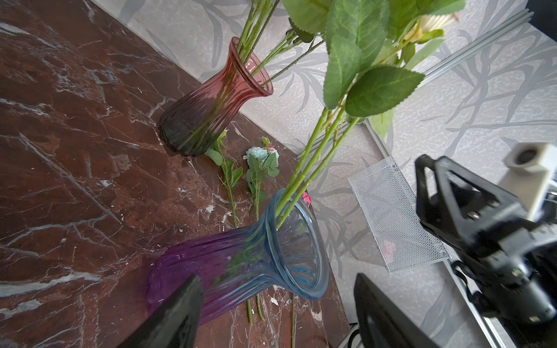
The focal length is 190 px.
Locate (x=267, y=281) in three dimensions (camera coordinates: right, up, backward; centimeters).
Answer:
(-1.0, -9.8, -19.0)

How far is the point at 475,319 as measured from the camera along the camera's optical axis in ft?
1.89

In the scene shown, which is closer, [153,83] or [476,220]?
[476,220]

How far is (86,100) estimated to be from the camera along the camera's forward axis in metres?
0.30

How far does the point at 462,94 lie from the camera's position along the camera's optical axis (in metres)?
0.74

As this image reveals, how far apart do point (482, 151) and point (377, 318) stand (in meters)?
0.90

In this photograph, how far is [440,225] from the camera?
0.24 m

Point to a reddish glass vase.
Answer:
(211, 102)

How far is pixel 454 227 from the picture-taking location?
0.21 meters

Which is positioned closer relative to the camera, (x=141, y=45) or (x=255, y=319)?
(x=255, y=319)

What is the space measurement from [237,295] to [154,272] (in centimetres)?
12.6

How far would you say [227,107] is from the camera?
347 millimetres

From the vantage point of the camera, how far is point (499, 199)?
19.8 cm

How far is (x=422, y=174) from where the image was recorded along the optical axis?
0.24 m

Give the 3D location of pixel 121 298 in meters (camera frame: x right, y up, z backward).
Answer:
(-0.188, -0.141, -0.236)

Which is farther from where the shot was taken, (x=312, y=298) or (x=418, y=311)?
(x=418, y=311)

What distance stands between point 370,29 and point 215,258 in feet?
0.77

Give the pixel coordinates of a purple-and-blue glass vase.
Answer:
[241, 262]

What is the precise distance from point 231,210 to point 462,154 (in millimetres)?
816
